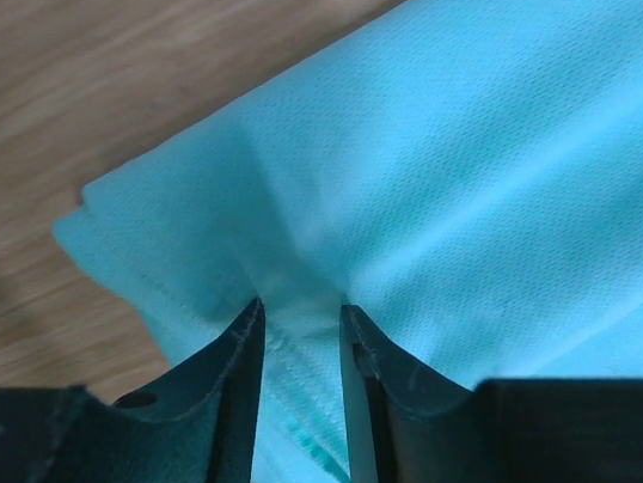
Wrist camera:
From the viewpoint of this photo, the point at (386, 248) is 14.0 cm away.
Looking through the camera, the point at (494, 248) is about 14.2 cm away.
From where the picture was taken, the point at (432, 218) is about 13.7 cm away.
